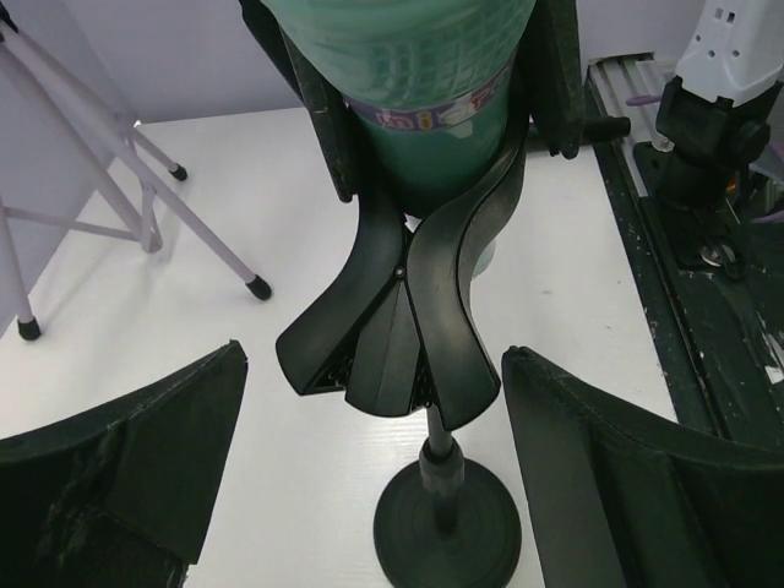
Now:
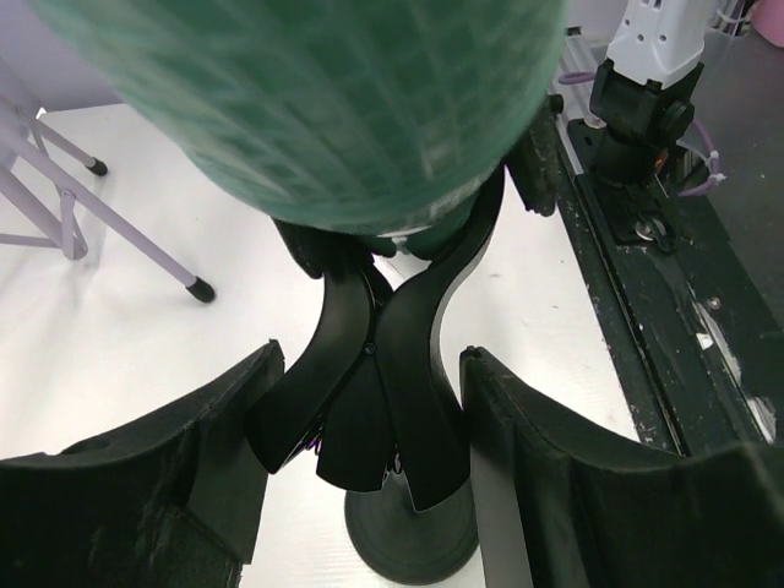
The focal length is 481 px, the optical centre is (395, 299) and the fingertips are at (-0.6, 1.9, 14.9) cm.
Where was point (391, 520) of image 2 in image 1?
[420, 537]
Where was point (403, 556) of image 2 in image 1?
[431, 579]
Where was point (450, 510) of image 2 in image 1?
[483, 533]
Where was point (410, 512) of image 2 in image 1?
[441, 531]
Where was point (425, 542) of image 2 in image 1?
[455, 566]
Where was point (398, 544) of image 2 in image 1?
[427, 565]
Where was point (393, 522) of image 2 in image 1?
[423, 540]
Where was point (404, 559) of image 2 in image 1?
[433, 581]
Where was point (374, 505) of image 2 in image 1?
[404, 520]
